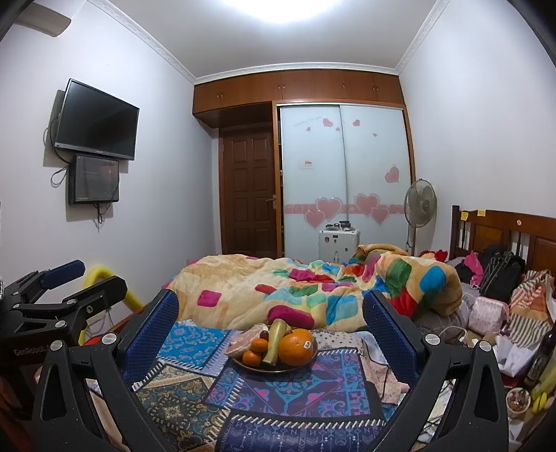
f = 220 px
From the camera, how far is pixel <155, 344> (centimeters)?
8.4 cm
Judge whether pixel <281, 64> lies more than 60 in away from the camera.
Yes
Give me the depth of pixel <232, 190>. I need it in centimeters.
303.3 cm
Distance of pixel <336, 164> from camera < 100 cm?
No
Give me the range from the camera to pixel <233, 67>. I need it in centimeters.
211.4 cm
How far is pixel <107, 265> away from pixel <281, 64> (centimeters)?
265.6 cm
